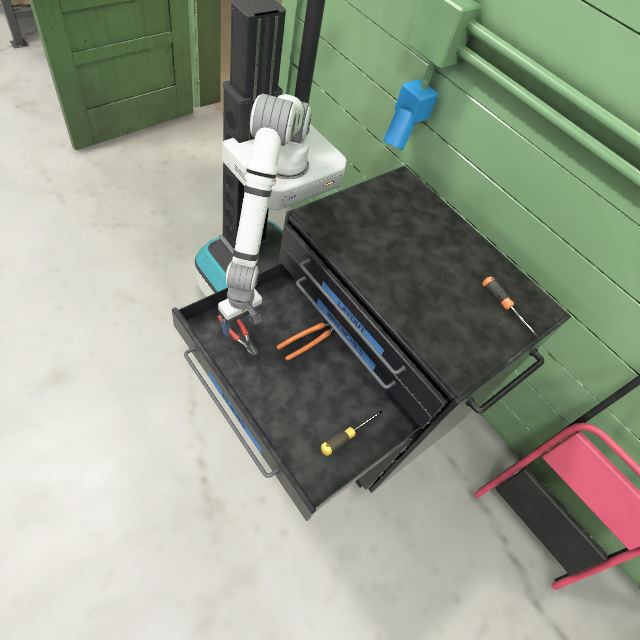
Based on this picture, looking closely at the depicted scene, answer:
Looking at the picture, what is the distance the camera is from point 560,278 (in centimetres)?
154.7

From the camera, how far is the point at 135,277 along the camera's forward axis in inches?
89.08

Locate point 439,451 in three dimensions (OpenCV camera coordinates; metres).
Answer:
(0.505, 0.555, 2.031)

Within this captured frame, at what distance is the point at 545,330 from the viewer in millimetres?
1274

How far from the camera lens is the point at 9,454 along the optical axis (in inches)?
68.47

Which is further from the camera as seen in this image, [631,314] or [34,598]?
[34,598]

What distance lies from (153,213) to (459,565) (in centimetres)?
214.3

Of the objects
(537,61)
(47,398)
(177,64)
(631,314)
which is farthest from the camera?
(177,64)

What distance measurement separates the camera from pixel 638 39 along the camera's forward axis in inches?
44.04

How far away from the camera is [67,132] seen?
273.8 centimetres

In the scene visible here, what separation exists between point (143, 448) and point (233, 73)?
1.362m

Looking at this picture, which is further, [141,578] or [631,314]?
[141,578]

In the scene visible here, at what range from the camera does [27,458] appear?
1.742 m

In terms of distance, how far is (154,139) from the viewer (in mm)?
2831

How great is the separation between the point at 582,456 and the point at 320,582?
0.982 m

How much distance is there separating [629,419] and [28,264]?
249.5cm

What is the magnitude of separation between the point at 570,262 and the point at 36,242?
2269 mm

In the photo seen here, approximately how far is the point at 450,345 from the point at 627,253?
0.612 metres

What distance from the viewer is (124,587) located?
1.574m

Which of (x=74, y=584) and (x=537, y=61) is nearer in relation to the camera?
(x=537, y=61)

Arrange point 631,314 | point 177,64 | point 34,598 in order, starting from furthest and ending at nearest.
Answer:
1. point 177,64
2. point 34,598
3. point 631,314

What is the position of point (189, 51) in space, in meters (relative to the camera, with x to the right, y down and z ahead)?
(-0.734, -1.510, 2.704)

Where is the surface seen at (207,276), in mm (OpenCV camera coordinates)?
(-487, -188, 2080)
